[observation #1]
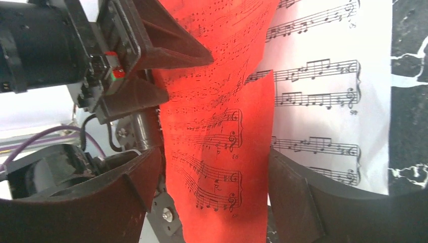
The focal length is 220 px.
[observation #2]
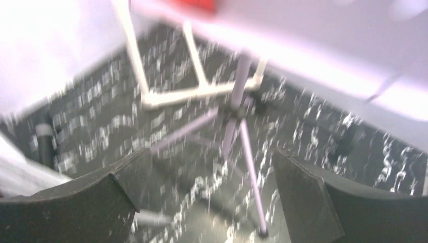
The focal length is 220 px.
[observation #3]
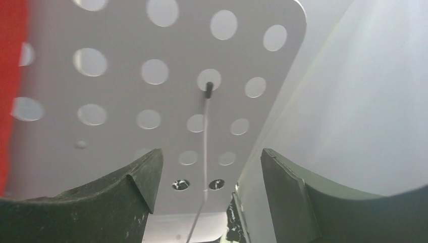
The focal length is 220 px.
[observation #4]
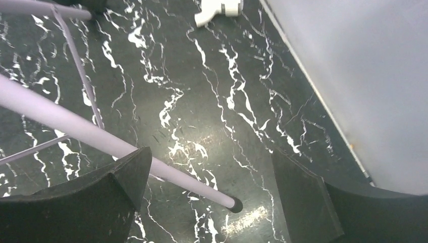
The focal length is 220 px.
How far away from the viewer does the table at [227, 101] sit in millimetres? The distance from the camera to the table at [227, 101] is 354 mm.
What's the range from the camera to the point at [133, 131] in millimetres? The distance from the camera to the point at [133, 131] is 332 mm.
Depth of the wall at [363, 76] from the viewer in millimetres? The distance from the camera to the wall at [363, 76] is 308 mm.
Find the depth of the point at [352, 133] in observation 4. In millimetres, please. As far as I can tell, the point at [352, 133] in observation 4 is 352 mm from the camera.
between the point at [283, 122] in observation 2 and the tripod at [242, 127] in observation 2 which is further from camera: Between the point at [283, 122] in observation 2 and the tripod at [242, 127] in observation 2, the greater distance from the camera belongs to the point at [283, 122] in observation 2.
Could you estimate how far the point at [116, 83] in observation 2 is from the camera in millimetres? The estimated depth of the point at [116, 83] in observation 2 from the camera is 754 mm.
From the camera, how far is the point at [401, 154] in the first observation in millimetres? In camera coordinates, the point at [401, 154] in the first observation has a depth of 122 mm.
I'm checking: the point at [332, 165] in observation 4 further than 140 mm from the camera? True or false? true
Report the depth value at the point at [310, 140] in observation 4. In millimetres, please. Looking through the camera, the point at [310, 140] in observation 4 is about 347 mm away.
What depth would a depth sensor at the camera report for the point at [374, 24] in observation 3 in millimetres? The estimated depth of the point at [374, 24] in observation 3 from the camera is 493 mm.
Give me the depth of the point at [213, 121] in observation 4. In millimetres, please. The camera sees the point at [213, 121] in observation 4 at a depth of 345 mm.
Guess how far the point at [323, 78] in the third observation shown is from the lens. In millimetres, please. From the lens, the point at [323, 78] in the third observation shown is about 612 mm away.
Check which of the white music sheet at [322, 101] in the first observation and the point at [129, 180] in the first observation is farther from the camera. Given the white music sheet at [322, 101] in the first observation and the point at [129, 180] in the first observation, the farther one from the lens is the white music sheet at [322, 101] in the first observation.
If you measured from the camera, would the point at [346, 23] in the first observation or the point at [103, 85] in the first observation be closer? Between the point at [346, 23] in the first observation and the point at [103, 85] in the first observation, the one closer to the camera is the point at [346, 23] in the first observation.
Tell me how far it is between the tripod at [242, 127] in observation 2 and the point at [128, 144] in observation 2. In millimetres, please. Between the tripod at [242, 127] in observation 2 and the point at [128, 144] in observation 2, the distance is 379 mm.
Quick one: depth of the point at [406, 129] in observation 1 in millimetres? From where the picture was taken, the point at [406, 129] in observation 1 is about 119 mm away.
